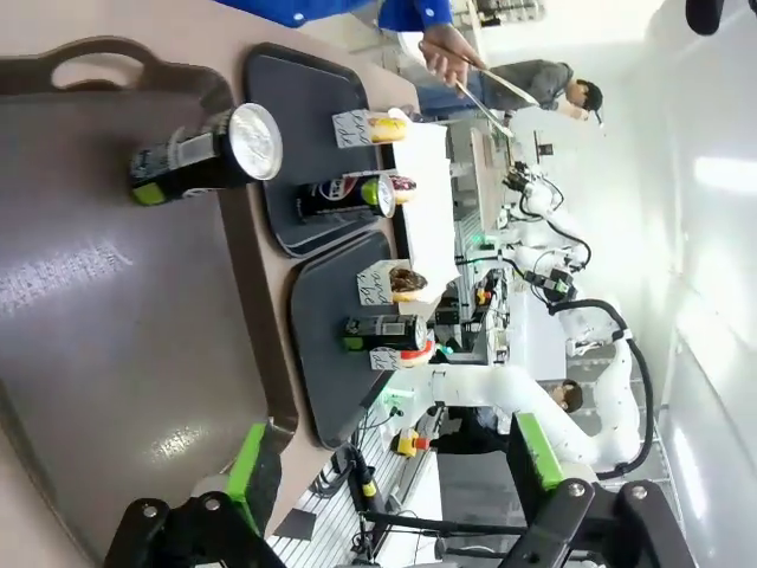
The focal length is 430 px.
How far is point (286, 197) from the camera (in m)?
0.488
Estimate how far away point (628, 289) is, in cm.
350.6
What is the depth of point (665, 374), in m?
3.007
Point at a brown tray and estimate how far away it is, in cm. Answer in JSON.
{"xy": [130, 379], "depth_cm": 28.3}
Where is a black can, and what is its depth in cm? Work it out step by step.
Pixel: (350, 198)
Opposite edges: (297, 204), (393, 193)
Size in pixels = sqrt((393 - 297)^2 + (204 - 193)^2) = 97 px
Real size ≈ 11.9 cm
Distance from the camera = focal length * real size / size in pixels = 430 * 11.9 / 97 = 52.8 cm
